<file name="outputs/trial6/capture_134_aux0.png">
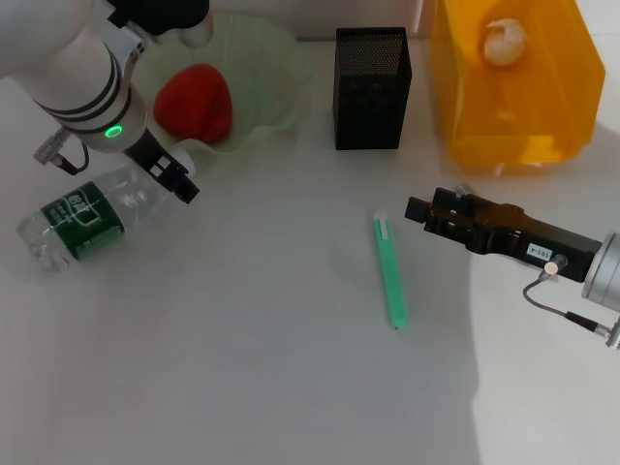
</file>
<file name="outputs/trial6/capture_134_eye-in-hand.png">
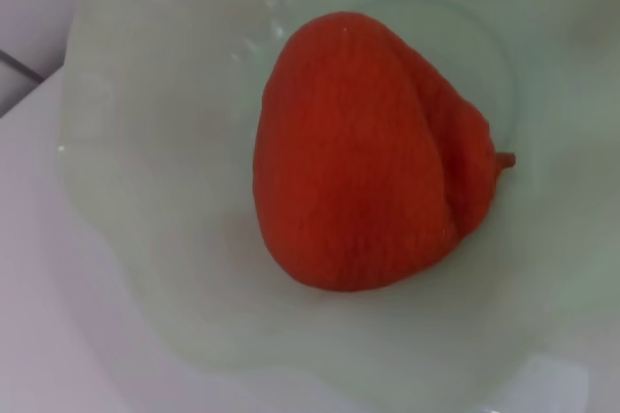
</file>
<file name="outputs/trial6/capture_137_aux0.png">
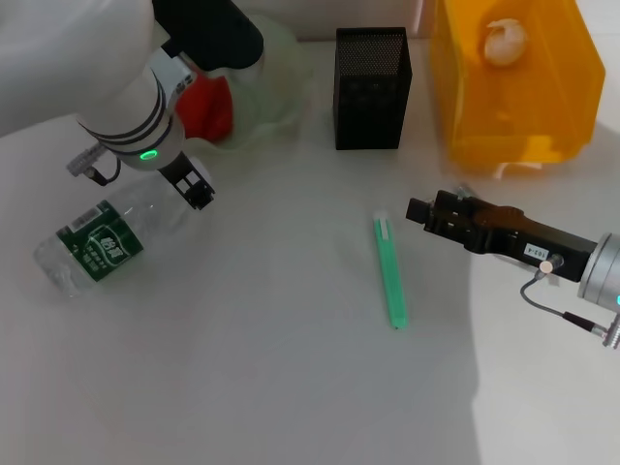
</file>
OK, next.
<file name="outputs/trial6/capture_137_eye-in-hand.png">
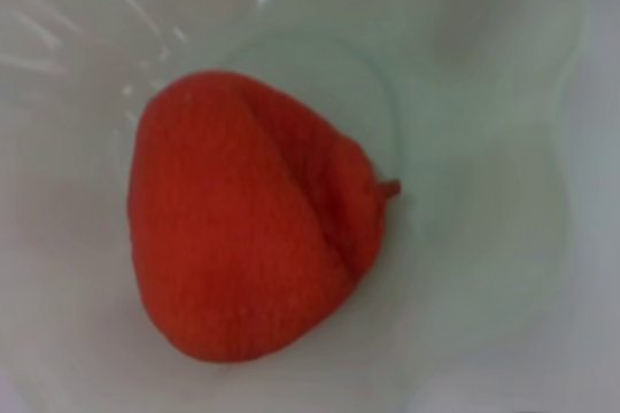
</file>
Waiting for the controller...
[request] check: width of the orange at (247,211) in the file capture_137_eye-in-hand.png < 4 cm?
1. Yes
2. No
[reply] 2.
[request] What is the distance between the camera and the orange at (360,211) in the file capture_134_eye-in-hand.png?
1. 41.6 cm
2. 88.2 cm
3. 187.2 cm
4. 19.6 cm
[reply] 4.
